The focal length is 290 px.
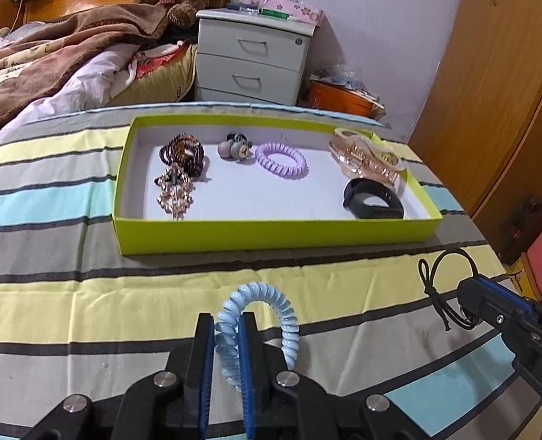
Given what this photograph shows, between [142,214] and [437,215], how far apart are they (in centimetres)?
26.2

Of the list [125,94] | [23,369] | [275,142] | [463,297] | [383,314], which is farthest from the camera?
[125,94]

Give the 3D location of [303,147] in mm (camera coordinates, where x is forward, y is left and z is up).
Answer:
(330, -39, 83)

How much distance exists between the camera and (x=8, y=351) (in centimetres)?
10.7

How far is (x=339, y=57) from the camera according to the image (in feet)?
4.060

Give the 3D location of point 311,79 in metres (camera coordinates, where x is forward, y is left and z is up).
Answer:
(1.185, -0.194, 0.617)

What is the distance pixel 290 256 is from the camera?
0.212 metres

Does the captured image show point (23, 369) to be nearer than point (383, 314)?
Yes

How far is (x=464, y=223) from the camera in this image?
0.319m

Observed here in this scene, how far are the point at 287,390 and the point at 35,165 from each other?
303mm

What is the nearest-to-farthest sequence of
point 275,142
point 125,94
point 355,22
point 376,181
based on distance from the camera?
point 376,181 < point 275,142 < point 125,94 < point 355,22

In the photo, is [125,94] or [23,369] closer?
[23,369]

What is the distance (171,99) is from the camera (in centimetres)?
90.9

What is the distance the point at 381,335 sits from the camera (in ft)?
0.599

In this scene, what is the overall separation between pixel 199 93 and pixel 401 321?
3.495 ft

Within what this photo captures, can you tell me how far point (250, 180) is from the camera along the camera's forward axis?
10.35 inches

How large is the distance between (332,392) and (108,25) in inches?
44.16

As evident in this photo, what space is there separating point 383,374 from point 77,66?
0.822 meters

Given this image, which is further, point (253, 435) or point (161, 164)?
point (161, 164)

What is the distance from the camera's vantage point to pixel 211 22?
83.2 centimetres

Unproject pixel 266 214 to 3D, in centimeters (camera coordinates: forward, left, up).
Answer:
(23.6, 0.4, 0.5)

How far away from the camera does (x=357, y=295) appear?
0.202 m

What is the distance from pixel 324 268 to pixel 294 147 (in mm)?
164
